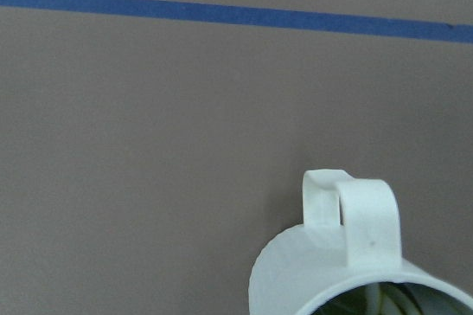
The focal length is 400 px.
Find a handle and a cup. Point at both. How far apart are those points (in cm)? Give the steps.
Handle: pixel (366, 201), depth ≈ 14.4 cm
Cup: pixel (344, 248), depth ≈ 15.5 cm
Difference across the image ≈ 2.0 cm
Depth difference = 15.5 − 14.4 = 1.1 cm
Distance = √(difference across the image² + depth difference²) = √(2.0² + 1.1²) = 2.3 cm
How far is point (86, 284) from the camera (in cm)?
22.3
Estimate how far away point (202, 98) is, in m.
0.221
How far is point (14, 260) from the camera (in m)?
0.225
